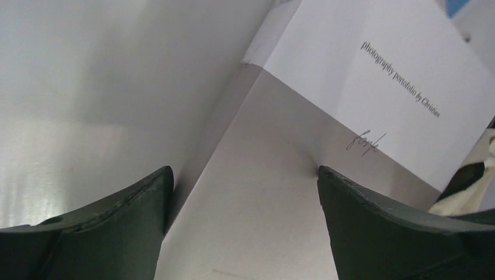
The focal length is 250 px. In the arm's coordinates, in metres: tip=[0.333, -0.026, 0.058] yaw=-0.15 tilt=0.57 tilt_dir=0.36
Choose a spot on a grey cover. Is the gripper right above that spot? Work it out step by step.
Grey cover: pixel (292, 175)
Spot straight below the gripper: (246, 170)
Offset right in the image ≈ 0.025 m
Offset up in the image ≈ -0.005 m
Image right, in the arm's axes = (cos(yaw), sin(yaw)) = (cos(-0.15), sin(-0.15)) = (0.989, -0.149)
Image up, in the arm's axes = (-sin(yaw), cos(yaw)) = (0.149, 0.989)
Move = offset right × image right + offset up × image up = 0.025 × (0.989, -0.149) + (-0.005) × (0.149, 0.989) = (0.024, -0.009) m
New position = tip + move = (0.333, -0.026) + (0.024, -0.009) = (0.357, -0.035) m
Distance to move = √(0.024² + (-0.009)²) = 0.026 m
Lined up (within 0.02 m)? 0.026 ≥ 0.02, so no
